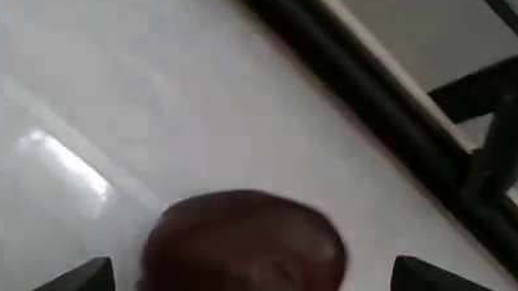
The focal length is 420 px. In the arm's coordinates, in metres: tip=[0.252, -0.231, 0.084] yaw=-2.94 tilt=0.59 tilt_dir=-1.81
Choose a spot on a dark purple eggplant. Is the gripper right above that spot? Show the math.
Dark purple eggplant: pixel (245, 255)
Spot straight below the gripper: (203, 276)
Gap right in the picture ≈ 0.015 m
Gap up in the picture ≈ 0.008 m
Picture right, in the arm's axes = (cos(yaw), sin(yaw)) = (cos(-2.94), sin(-2.94)) = (-0.980, -0.200)
Picture up, in the arm's axes = (-sin(yaw), cos(yaw)) = (0.200, -0.980)
Move = gap right * picture right + gap up * picture up = 0.015 * (-0.980, -0.200) + 0.008 * (0.200, -0.980) = (-0.013, -0.011) m
Goal = tip + move = (0.252, -0.231) + (-0.013, -0.011) = (0.239, -0.242) m
Distance to move = sqrt((-0.013)^2 + (-0.011)^2) = 0.017 m
Lined up (within 0.02 m)? 0.017 < 0.02, so yes
